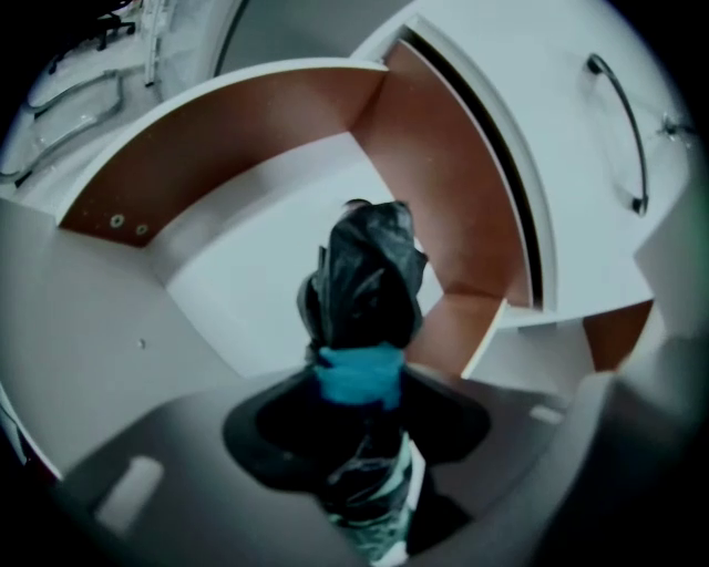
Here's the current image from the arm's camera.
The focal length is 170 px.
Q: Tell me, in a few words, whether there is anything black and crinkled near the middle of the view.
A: Yes, there is
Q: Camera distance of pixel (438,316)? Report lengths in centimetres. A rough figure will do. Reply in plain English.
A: Depth: 21cm.
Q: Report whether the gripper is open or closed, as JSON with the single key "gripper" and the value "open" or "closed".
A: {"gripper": "closed"}
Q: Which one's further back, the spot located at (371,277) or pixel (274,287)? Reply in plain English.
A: Pixel (274,287) is further away.
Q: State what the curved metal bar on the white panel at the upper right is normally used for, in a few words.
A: Pulling something open
